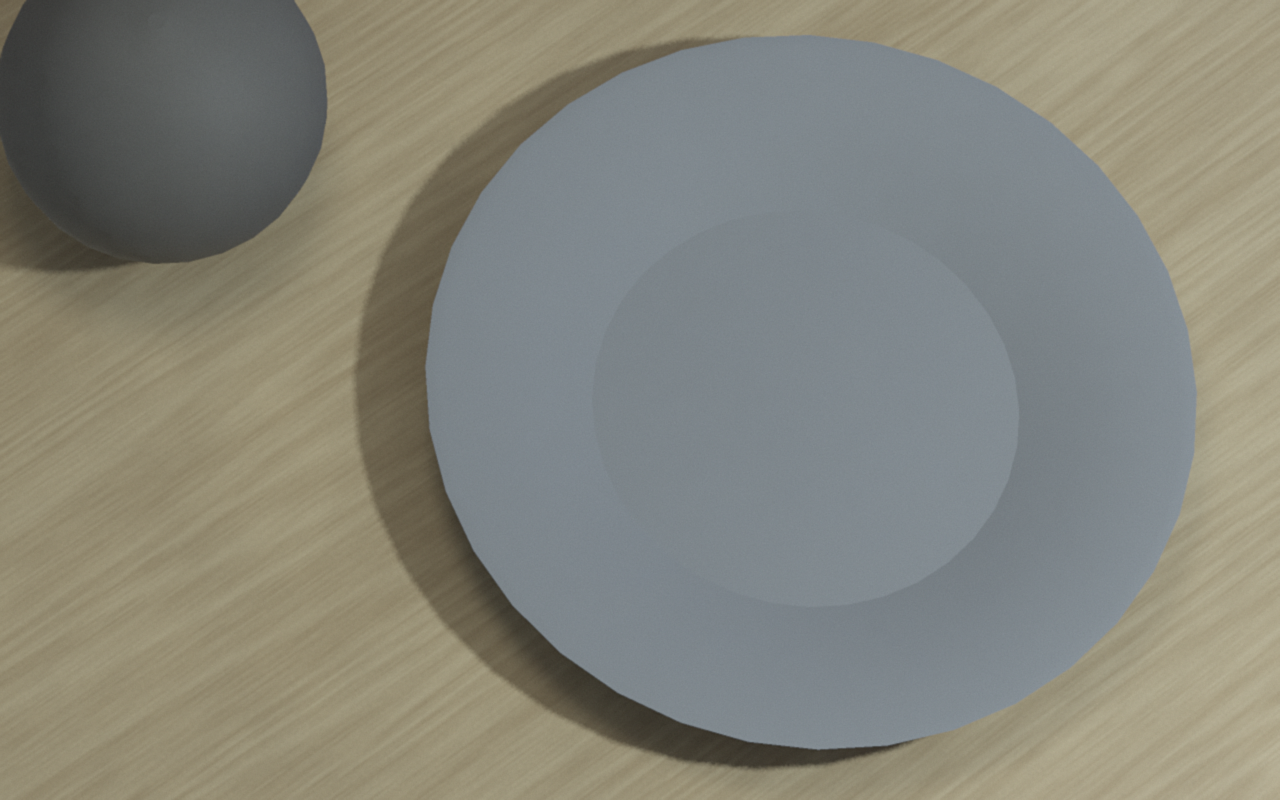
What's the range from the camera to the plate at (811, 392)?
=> 87.0 centimetres
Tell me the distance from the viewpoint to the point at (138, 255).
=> 84.4 centimetres
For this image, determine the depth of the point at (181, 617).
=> 84.5 centimetres
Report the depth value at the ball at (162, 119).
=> 82.0 centimetres
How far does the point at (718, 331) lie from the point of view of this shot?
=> 87.4 centimetres
